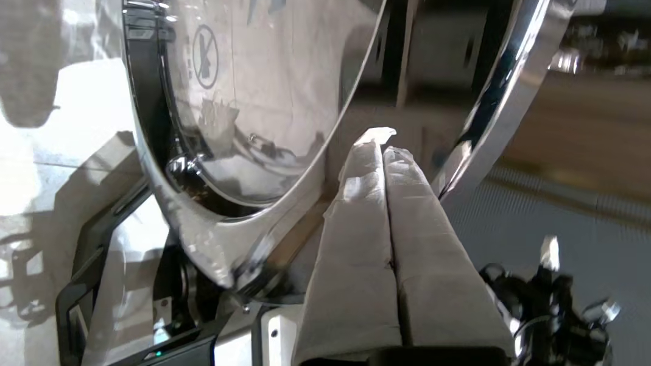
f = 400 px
Q1. What's the depth of the point at (620, 234) in this frame? (Unit: centimeters) Answer in a sentence.
A1. It's about 105.1 centimeters away.

Q2. Of the two, the point at (580, 32) and the point at (81, 29), which one is farther back? Answer in a sentence.
A2. The point at (580, 32) is further away.

Q3. From this vantage point, how far off is the point at (22, 285)? (Unit: centimeters) Tell me briefly.
A3. Looks like 81.1 centimeters.

